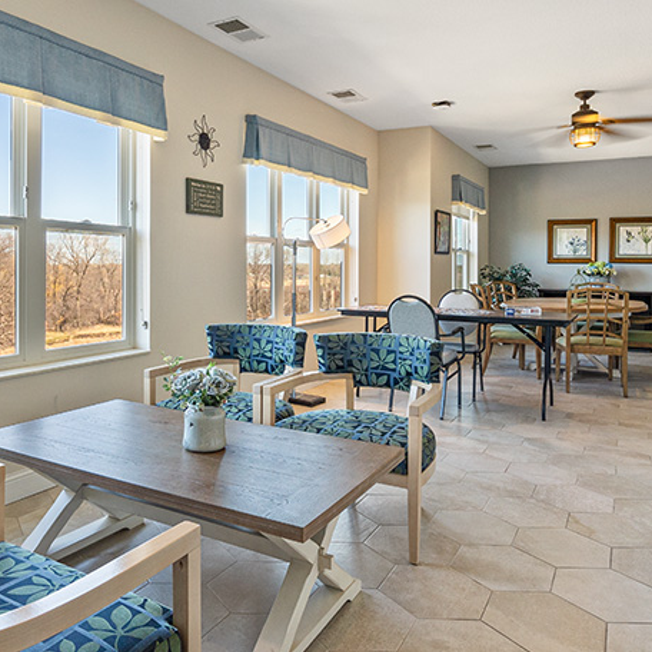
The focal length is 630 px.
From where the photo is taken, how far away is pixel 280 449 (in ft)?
7.00

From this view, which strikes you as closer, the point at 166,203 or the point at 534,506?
the point at 534,506

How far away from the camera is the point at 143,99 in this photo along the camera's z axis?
137 inches

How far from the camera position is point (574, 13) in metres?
3.62

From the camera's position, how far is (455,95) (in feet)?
17.8

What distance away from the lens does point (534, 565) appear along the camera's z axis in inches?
101

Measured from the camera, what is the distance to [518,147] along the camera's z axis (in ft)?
26.3

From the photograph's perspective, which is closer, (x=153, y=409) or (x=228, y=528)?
(x=228, y=528)

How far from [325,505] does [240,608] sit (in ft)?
2.55

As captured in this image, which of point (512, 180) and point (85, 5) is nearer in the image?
point (85, 5)

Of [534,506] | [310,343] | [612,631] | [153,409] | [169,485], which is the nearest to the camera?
[169,485]

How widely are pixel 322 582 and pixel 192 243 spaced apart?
2457 mm

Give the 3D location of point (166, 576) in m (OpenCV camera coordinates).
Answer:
(-0.59, 0.92, 2.41)

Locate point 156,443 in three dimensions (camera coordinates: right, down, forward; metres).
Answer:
(-0.58, 0.40, 2.19)

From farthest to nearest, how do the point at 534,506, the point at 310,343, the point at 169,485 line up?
the point at 310,343
the point at 534,506
the point at 169,485

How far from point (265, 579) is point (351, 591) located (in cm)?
34

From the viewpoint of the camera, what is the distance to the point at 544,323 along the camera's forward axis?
4.90 meters

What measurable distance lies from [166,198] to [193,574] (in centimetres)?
286

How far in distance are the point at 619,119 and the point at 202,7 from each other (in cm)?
467

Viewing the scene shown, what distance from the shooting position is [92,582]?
47.6 inches

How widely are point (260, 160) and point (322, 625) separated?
3375 mm

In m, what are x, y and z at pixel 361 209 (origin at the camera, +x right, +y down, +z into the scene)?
(0.37, -1.25, 6.61)

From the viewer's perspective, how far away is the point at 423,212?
675 centimetres
